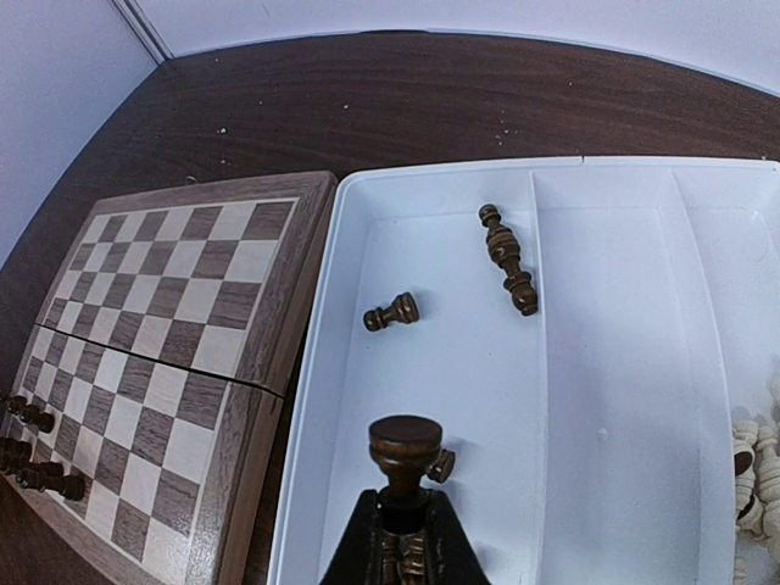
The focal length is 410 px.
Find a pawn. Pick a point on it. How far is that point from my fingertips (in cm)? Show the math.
Where the fingertips would meet: at (402, 510), depth ≈ 9.2 cm
Pawn: at (390, 312), depth ≈ 21.3 cm
Forward = object depth - fingertip depth = 21.3 - 9.2 = 12.1 cm
Right of the fingertips ≈ -0.4 cm
Down from the fingertips ≈ -4.2 cm
Distance = √(forward² + right² + down²) = √(12.1² + (-0.4)² + (-4.2)²) = 12.8 cm
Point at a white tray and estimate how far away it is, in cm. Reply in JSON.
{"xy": [611, 366], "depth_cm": 17.8}
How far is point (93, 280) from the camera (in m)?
0.28
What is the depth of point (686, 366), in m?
0.17
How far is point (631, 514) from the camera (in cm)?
14.3
